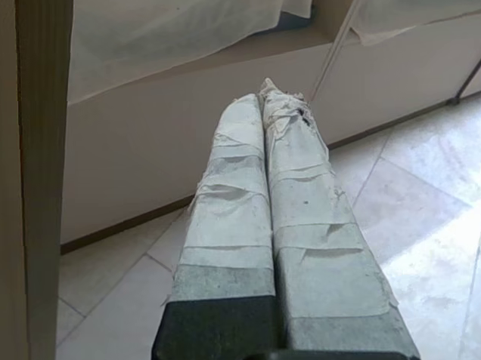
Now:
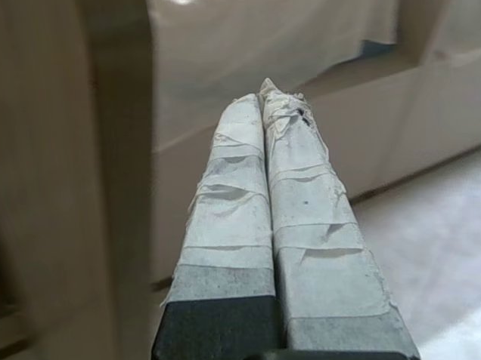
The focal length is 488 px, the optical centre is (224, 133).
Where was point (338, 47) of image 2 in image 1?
[258, 17]
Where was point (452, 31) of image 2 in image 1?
[364, 12]
